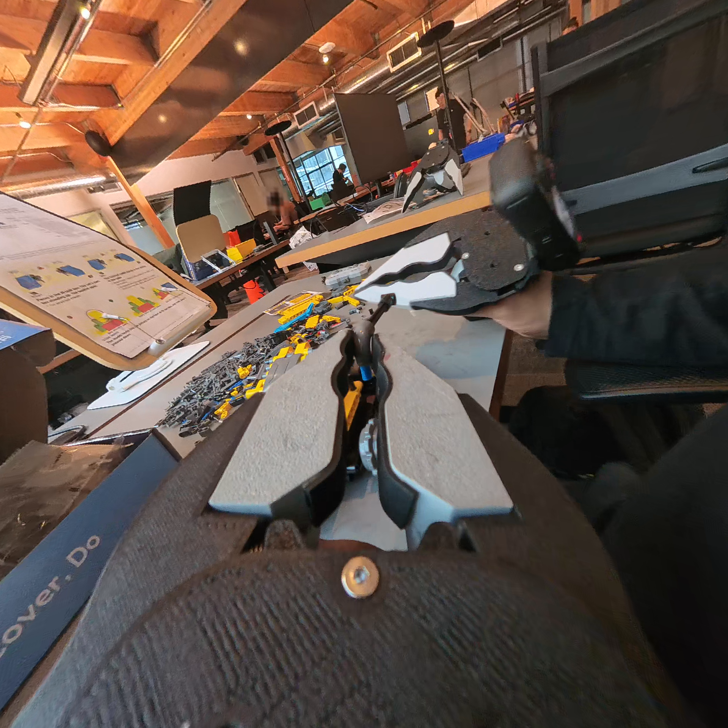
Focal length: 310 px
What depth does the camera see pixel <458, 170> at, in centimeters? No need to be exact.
70 centimeters
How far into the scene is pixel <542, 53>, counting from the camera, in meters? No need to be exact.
0.78 meters
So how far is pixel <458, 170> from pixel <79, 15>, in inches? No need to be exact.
179 inches
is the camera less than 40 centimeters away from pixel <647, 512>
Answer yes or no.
Yes
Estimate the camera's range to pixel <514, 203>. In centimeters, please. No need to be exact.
18 centimeters
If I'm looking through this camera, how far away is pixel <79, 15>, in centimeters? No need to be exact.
284 centimeters
